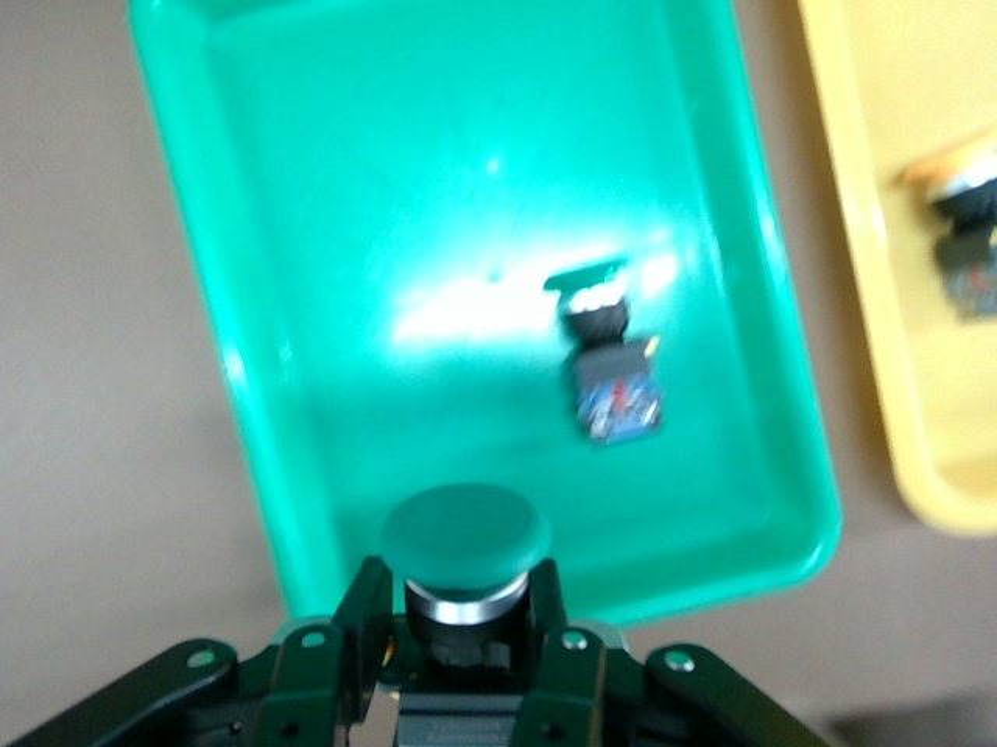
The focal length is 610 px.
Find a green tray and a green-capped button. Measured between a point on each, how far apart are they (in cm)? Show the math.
Green tray: at (393, 164), depth ≈ 28.4 cm
Green-capped button: at (455, 537), depth ≈ 14.0 cm
Offset across the image ≈ 14.3 cm
Depth offset = 28.4 - 14.0 = 14.4 cm
Straight-line distance = √(offset across the image² + depth offset²) = √(14.3² + 14.4²) = 20.3 cm
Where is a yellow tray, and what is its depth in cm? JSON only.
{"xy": [905, 69], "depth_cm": 27.7}
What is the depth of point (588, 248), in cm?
28.5
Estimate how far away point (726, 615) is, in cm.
29.4
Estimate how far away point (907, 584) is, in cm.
29.2
